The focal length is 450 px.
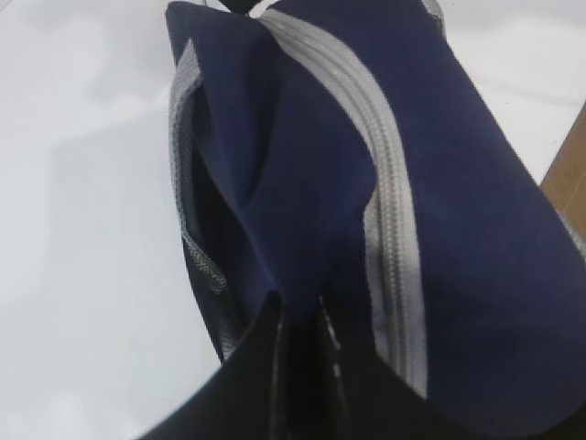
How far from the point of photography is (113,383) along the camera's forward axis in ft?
1.19

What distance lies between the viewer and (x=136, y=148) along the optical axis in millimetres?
433

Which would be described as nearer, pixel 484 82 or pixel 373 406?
pixel 373 406

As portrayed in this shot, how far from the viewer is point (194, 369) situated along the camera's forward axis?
0.36m

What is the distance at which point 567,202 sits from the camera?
1082 mm

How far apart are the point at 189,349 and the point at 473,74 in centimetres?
35.0

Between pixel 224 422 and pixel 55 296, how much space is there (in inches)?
15.22

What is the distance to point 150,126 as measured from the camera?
17.28 inches

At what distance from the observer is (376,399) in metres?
0.07

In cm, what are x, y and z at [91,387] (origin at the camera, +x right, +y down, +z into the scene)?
(-16.3, 14.5, 36.4)

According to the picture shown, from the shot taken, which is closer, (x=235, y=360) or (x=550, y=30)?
(x=235, y=360)

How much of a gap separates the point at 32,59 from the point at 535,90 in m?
0.50

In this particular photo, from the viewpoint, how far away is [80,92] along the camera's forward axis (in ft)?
1.51

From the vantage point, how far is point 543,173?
382 millimetres

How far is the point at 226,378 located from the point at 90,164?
406 mm

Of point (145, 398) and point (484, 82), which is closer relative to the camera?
point (145, 398)

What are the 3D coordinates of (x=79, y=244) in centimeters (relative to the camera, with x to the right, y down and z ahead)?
(-19.3, 3.4, 40.7)
